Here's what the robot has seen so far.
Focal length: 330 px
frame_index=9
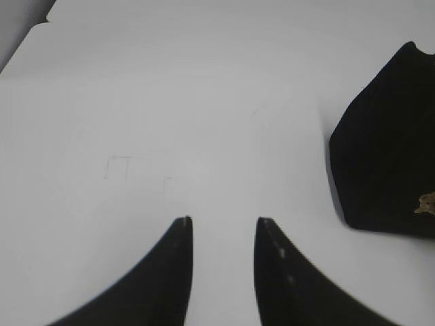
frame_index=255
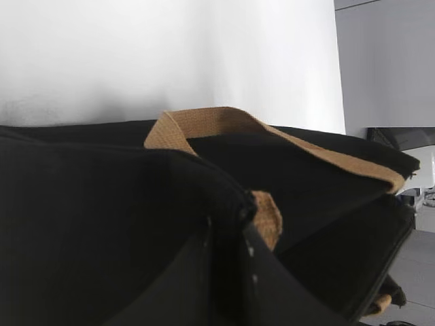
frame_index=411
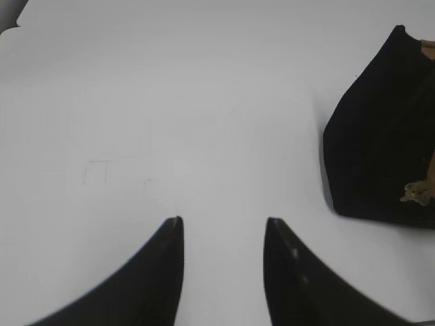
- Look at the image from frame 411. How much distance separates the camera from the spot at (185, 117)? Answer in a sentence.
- Its depth is about 0.531 meters.
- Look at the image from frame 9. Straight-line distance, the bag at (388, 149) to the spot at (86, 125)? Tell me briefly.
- roughly 0.410 meters
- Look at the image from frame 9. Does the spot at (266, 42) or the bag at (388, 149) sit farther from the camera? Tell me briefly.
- Looks like the spot at (266, 42).
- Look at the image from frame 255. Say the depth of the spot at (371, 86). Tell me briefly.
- 1.040 meters or so.
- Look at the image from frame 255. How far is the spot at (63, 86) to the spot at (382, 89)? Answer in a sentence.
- They're about 1.007 meters apart.
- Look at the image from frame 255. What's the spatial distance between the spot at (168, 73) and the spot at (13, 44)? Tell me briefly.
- 0.120 meters
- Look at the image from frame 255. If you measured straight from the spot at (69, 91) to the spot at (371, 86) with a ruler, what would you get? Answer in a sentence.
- The distance is about 1.003 meters.
